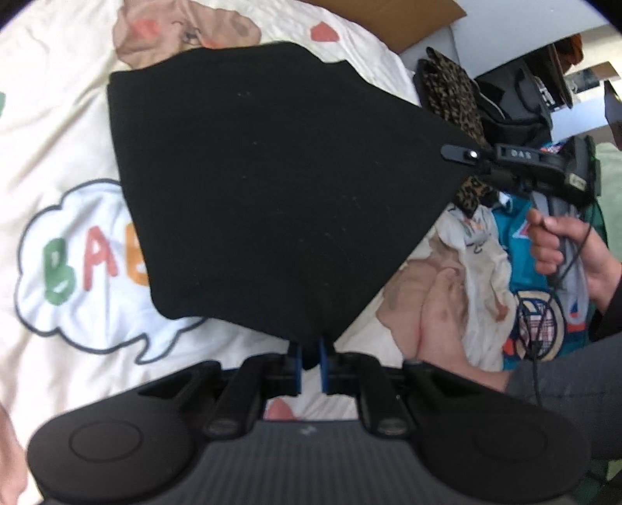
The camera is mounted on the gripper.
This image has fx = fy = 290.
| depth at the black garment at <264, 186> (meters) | 0.218 |
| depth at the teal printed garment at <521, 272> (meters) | 0.533 |
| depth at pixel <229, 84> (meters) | 0.209 |
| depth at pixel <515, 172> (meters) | 0.248 |
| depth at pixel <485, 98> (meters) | 0.606 |
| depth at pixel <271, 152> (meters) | 0.227 |
